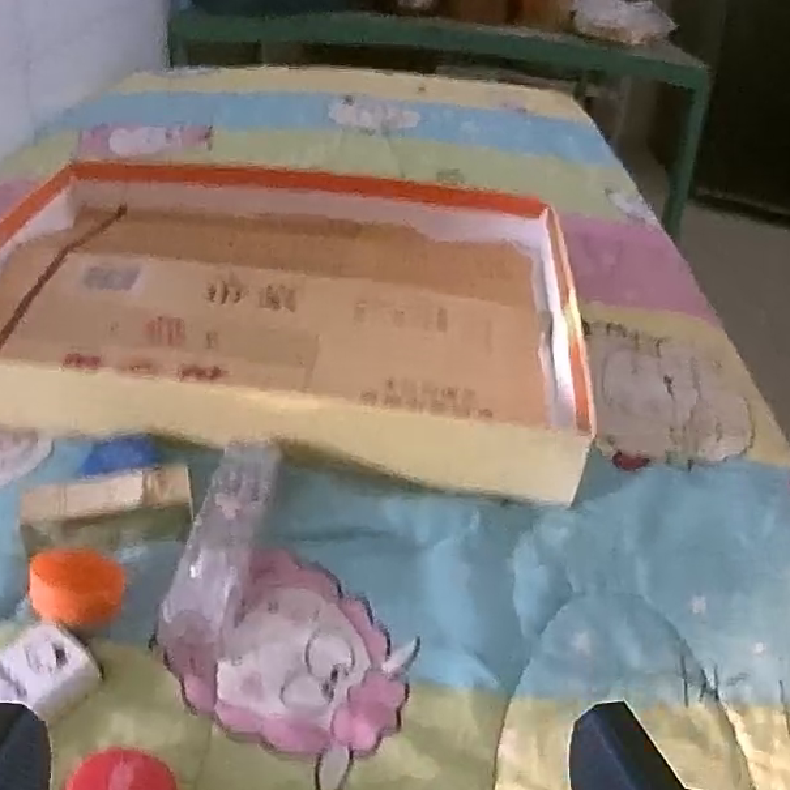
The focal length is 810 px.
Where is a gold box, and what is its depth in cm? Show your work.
Position in the image: (106, 502)
Edge pixels: (20, 527), (191, 497)
Span in the image = sqrt((191 - 20)^2 + (527 - 497)^2) = 174 px
Real span ≈ 6.0 cm
Depth = focal length * real span / span in the image = 810 * 6.0 / 174 = 27.9 cm
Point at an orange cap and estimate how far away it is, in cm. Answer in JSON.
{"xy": [73, 586], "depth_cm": 23.8}
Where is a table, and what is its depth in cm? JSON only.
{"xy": [658, 545], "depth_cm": 28.0}
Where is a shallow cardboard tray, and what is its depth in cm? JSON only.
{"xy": [225, 427], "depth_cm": 29.6}
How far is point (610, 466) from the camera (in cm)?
31.1
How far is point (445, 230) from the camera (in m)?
0.454
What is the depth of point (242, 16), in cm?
103.0
